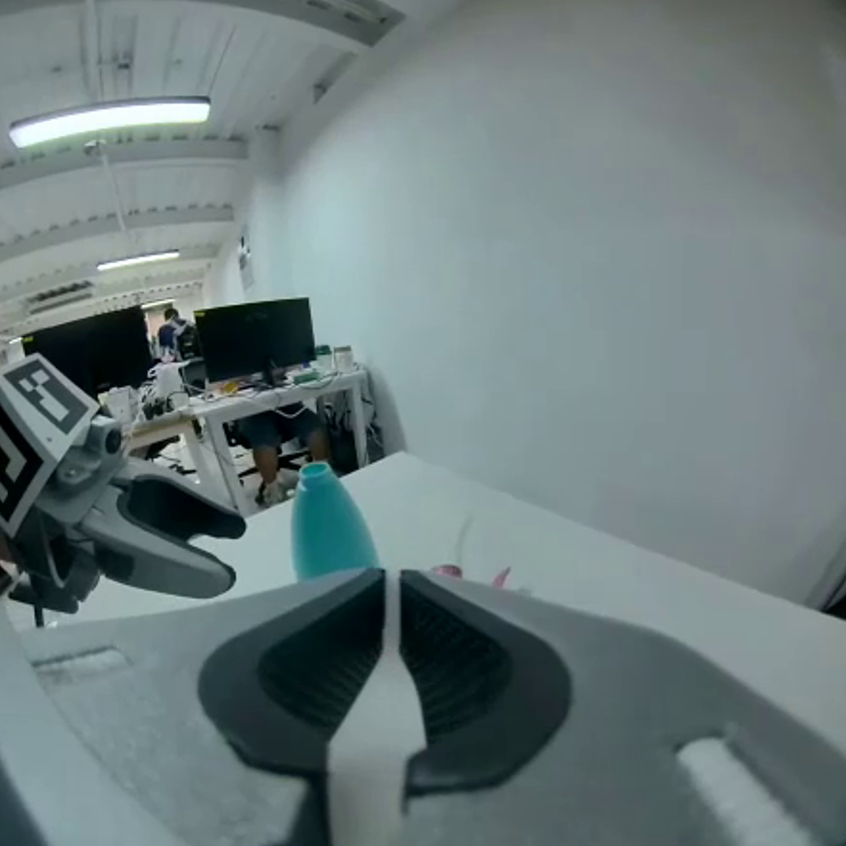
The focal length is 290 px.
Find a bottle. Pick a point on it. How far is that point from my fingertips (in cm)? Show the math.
Where the fingertips would meet: pixel (374, 558), depth: about 10.7 cm
Bottle: pixel (332, 540), depth: about 22.3 cm
Forward = object depth - fingertip depth = 22.3 - 10.7 = 11.6 cm
Right of the fingertips: about -4.1 cm
Down from the fingertips: about 4.3 cm
Total distance = sqrt(forward^2 + right^2 + down^2) = sqrt(11.6^2 + (-4.1)^2 + 4.3^2) = 13.0 cm
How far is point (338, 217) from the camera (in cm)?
156.9
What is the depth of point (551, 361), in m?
0.933
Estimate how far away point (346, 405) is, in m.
1.723
